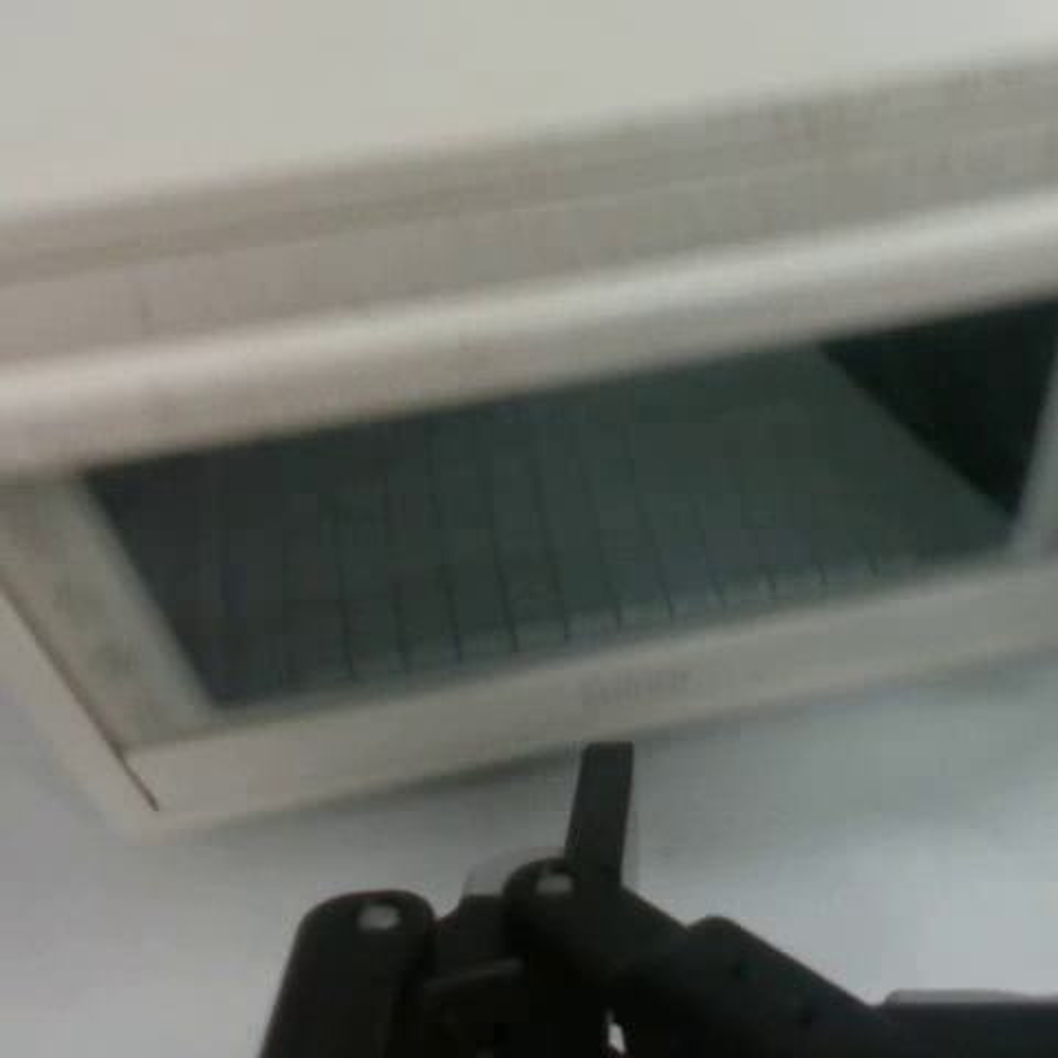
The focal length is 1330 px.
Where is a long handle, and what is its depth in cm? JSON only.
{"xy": [120, 402], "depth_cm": 30.4}
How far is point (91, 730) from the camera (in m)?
0.449
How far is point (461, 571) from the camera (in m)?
0.483
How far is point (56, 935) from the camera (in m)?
0.520
